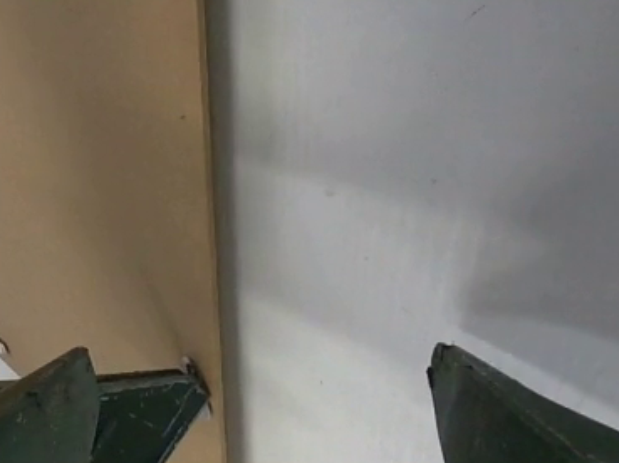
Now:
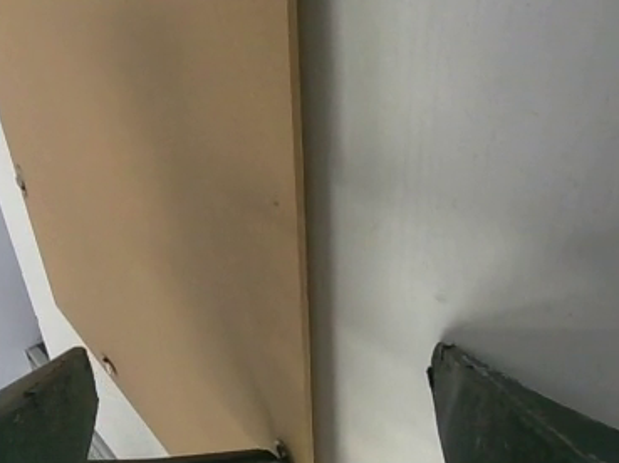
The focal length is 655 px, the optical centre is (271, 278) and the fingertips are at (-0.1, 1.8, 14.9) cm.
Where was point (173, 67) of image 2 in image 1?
[81, 12]
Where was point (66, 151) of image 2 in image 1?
out of view
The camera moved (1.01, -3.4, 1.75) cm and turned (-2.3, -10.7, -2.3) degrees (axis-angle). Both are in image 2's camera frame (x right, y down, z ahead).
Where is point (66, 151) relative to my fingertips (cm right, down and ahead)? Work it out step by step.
In image 1: out of view, so can't triangulate
Depth by eye ≈ 30.3 cm
Right of the camera = (x - centre x) × depth / focal length = (66 - 271) × 30.3 / 655 = -9.5 cm
Down from the camera = (y - centre y) × depth / focal length = (151 - 278) × 30.3 / 655 = -5.9 cm
Offset = (right, down, depth) - fingertips = (-9.5, -5.9, 30.3) - (-0.1, 1.8, 14.9) = (-9.4, -7.7, 15.4) cm
Would the fingertips close on that exact spot? no
